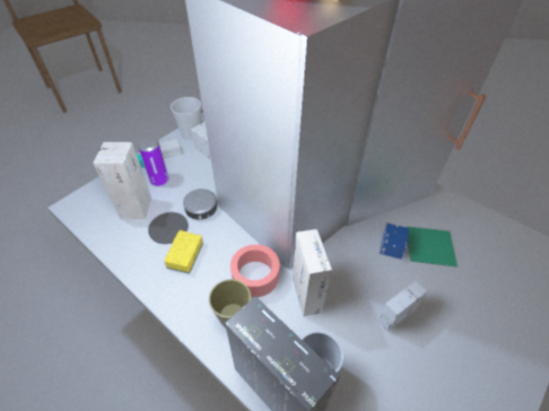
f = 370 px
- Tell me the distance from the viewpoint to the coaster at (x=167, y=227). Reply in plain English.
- I'd estimate 35.9 inches.
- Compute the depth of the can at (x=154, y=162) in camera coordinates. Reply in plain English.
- About 37.2 inches.
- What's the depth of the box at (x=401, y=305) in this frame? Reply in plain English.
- Looks like 27.7 inches.
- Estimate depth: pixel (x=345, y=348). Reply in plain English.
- It's about 28.5 inches away.
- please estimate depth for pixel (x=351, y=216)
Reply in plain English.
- About 35.3 inches.
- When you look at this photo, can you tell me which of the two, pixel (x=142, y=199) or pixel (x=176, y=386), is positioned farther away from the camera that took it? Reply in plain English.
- Pixel (x=176, y=386), I'd say.
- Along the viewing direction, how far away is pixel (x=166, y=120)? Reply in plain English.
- That's 91.4 inches.
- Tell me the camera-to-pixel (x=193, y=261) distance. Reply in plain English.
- Depth: 33.0 inches.
